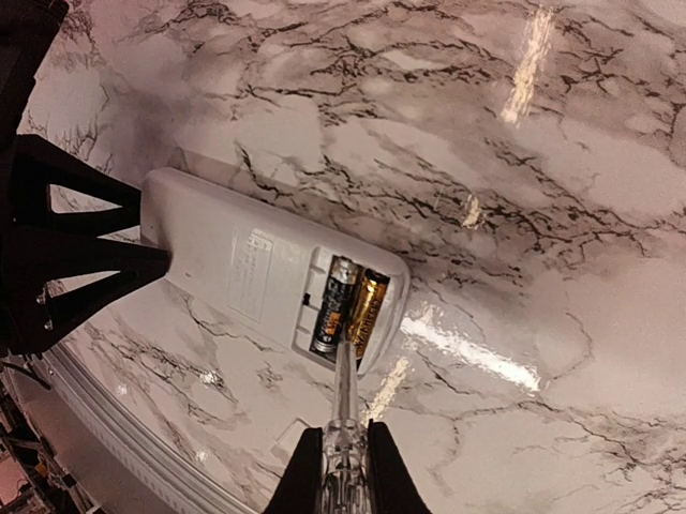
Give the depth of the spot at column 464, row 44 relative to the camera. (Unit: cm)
10.5 cm.
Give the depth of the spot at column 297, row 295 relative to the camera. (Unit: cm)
13.8 cm.
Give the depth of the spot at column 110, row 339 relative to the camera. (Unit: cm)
25.1 cm.
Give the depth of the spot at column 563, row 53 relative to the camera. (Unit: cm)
9.2 cm.
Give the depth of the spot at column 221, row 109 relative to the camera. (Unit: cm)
15.2 cm.
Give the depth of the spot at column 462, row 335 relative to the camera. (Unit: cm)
13.3 cm.
